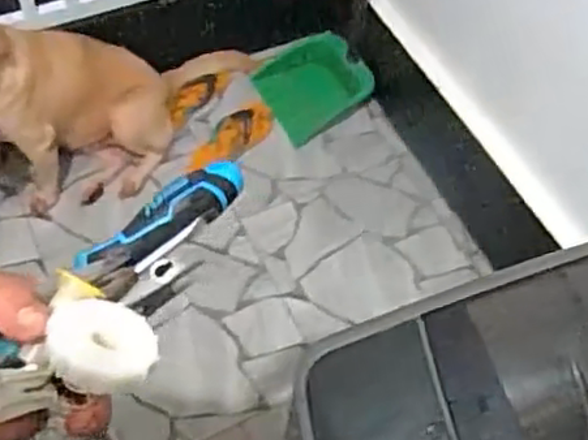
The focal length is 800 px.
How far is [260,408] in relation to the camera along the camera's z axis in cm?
152.9

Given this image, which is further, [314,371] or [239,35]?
[239,35]

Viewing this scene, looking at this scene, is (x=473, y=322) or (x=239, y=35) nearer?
(x=473, y=322)

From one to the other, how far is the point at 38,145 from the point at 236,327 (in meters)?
0.524

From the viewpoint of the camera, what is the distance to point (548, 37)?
1.868 metres

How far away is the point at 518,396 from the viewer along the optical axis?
1.803ft

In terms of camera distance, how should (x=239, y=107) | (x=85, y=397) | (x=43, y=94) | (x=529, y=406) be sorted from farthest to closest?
(x=239, y=107)
(x=43, y=94)
(x=529, y=406)
(x=85, y=397)

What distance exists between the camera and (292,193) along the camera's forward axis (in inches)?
69.14

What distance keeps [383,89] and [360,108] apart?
0.098m

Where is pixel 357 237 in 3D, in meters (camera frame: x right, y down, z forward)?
(0.137, 0.037, 1.716)

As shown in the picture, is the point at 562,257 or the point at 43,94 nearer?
the point at 562,257

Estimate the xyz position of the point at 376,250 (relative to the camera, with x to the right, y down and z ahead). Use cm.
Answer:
(17.6, 6.4, 171.4)

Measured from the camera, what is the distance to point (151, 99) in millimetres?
1709

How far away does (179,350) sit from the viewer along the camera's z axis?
1.588 metres

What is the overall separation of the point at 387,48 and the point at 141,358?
1.616 meters

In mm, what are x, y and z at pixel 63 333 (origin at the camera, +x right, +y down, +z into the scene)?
(-114, 56, 402)

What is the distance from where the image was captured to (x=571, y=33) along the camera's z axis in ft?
6.076

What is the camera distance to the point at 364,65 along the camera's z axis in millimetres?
1897

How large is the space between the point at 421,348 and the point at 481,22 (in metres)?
1.499

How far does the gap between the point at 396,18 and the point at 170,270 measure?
1.566 metres

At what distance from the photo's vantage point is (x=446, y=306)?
567mm

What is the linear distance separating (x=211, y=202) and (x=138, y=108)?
1278mm

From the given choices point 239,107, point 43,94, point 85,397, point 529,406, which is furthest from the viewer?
point 239,107
